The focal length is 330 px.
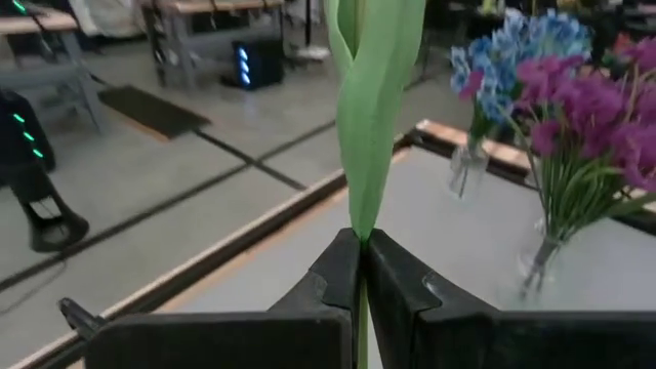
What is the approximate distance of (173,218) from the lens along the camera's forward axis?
1.95 meters

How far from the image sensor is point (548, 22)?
1.461ft

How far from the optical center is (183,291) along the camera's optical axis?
0.46 metres

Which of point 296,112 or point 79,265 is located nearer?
point 79,265

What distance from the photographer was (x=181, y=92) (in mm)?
3674

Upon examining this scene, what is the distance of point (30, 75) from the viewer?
2.34 meters

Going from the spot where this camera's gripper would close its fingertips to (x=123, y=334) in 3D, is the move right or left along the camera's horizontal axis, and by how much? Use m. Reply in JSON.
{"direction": "left", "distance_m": 0.033}

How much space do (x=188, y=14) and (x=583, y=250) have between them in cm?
374.7

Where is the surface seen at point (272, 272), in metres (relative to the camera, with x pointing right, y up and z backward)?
(-0.089, -0.126, -0.497)

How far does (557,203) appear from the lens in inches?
13.92

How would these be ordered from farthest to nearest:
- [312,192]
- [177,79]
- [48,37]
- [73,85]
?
[177,79] → [73,85] → [48,37] → [312,192]

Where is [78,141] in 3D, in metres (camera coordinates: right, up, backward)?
(-2.072, 0.379, -2.689)

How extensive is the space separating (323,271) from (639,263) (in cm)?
67.7

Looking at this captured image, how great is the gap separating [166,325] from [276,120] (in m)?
3.21

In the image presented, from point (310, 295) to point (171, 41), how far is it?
160.04 inches

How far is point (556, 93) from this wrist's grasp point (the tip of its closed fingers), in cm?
29.3

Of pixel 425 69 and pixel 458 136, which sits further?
pixel 425 69

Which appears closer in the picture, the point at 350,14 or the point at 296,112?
the point at 350,14

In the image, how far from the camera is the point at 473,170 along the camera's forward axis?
622mm

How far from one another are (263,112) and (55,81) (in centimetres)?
162.5

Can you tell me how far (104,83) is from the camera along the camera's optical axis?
3.82 meters

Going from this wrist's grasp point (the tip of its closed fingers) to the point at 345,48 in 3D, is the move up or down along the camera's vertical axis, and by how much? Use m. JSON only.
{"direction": "up", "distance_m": 0.063}

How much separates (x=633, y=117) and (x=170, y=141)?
2954 mm

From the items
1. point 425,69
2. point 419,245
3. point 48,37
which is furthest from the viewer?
point 425,69

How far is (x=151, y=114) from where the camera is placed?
3178 millimetres

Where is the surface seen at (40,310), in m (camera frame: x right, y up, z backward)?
(-1.263, -0.529, -1.426)

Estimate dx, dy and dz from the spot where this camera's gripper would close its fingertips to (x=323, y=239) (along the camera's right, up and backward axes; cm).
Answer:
(-2.4, -6.7, -44.9)
